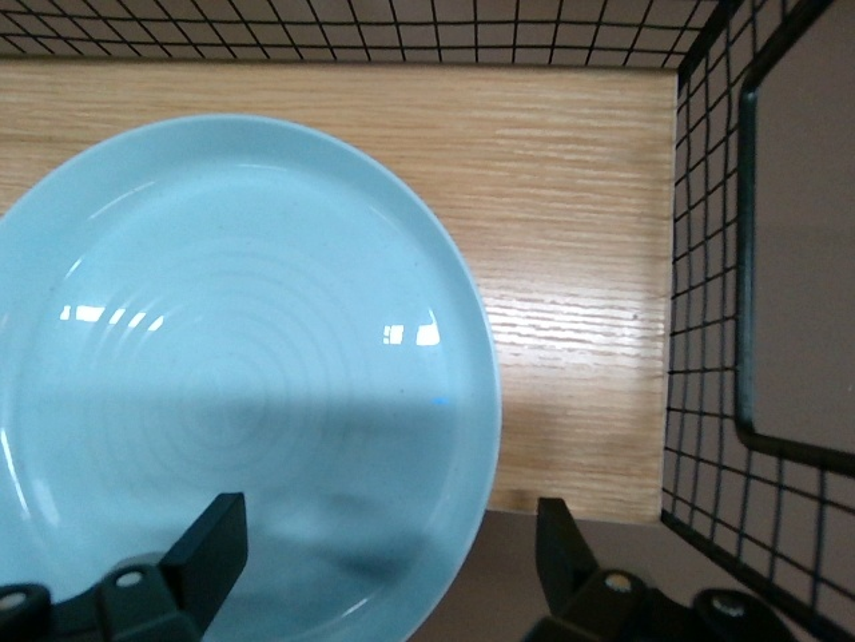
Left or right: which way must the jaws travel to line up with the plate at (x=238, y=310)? Left.
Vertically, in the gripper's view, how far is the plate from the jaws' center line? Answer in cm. Up: 6 centimeters.
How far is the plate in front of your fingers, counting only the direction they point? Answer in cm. Around 2 centimeters.
